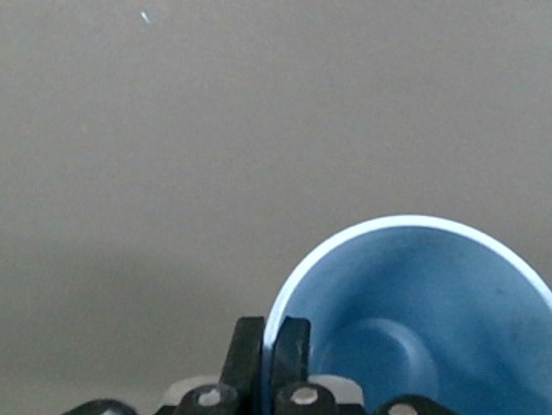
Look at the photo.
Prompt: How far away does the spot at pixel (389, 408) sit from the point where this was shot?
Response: Its depth is about 11.6 centimetres.

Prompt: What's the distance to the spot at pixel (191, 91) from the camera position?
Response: I'd estimate 36.3 centimetres.

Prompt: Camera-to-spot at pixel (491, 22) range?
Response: I'd say 35.2 centimetres.

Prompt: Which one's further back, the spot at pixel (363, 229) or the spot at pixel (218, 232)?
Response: The spot at pixel (218, 232) is further.

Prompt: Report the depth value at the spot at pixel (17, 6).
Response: 35.8 centimetres from the camera.

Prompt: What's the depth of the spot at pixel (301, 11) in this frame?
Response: I'd estimate 35.4 centimetres.

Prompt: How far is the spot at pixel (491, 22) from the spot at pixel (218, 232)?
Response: approx 21.3 centimetres

